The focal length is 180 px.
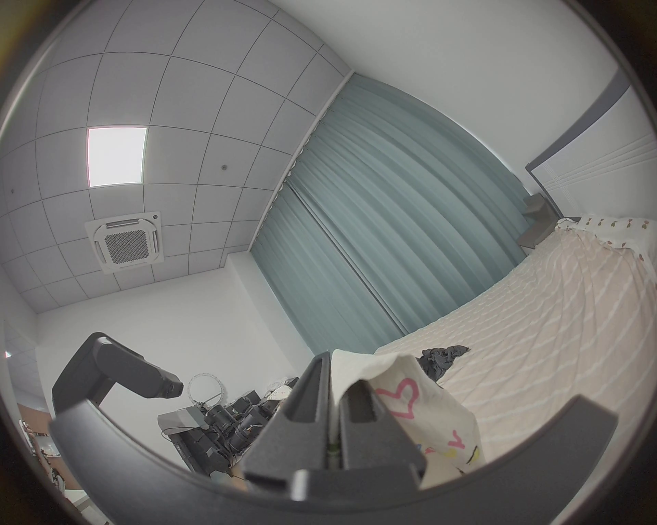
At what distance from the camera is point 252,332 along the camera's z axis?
8.941ft

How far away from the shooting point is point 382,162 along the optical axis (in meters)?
1.576

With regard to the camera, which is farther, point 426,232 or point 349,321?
point 349,321

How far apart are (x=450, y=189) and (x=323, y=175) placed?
1415 mm

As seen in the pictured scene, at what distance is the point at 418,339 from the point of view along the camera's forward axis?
1.243 m

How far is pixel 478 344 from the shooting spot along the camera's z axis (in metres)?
0.648

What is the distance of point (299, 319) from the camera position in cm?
277.2

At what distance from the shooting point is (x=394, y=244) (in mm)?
1663

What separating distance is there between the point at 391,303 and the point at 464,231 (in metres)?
0.994

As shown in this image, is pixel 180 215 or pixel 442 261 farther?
pixel 180 215

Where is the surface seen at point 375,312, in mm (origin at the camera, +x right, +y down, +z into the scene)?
(535, 565, 1914)

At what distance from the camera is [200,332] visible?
225.8cm

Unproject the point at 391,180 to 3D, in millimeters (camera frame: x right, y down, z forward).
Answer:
(618, -788, 1562)

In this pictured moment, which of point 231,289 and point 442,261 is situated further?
point 231,289

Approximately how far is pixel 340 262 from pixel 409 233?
0.848 metres

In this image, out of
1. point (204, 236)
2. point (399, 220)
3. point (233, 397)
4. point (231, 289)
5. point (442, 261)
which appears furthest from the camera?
point (231, 289)

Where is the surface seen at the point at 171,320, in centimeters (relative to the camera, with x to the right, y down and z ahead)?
(-239.2, 88.9, 207.8)

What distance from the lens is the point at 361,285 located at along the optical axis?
77.51 inches

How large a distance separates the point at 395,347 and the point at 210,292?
297.6cm

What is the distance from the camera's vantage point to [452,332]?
0.942 metres

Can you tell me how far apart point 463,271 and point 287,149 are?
243.0 centimetres

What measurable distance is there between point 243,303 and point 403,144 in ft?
10.652

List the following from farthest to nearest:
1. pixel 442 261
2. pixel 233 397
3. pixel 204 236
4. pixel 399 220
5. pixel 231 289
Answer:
pixel 231 289 > pixel 204 236 > pixel 233 397 > pixel 399 220 > pixel 442 261
